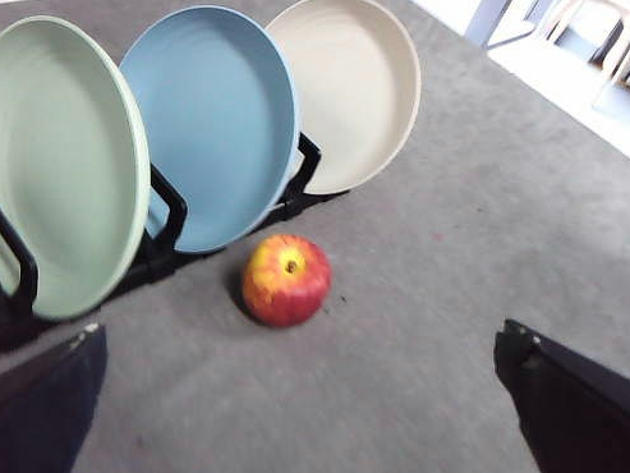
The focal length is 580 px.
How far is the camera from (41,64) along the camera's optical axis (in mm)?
426

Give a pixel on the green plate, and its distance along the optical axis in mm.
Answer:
[50, 160], 438 mm

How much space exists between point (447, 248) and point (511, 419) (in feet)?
0.643

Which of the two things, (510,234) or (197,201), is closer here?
(197,201)

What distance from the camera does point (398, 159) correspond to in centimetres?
73.0

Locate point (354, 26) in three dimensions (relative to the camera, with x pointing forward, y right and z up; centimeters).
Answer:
(60.2, 4.1, 21.9)

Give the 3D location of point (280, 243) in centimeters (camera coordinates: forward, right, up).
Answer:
(47.3, -2.8, -0.6)

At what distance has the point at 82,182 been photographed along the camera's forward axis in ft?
1.376

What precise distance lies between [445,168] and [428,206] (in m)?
0.090

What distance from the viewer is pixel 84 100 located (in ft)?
1.348

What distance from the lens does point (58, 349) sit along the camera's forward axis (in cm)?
11.6

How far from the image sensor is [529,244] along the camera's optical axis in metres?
0.691

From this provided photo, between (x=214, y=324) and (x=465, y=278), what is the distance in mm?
280

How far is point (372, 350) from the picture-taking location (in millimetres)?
517

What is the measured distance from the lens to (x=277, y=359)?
482 millimetres

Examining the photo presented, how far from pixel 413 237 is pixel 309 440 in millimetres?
273

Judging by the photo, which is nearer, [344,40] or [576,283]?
[344,40]

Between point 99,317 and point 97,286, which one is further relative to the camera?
point 99,317
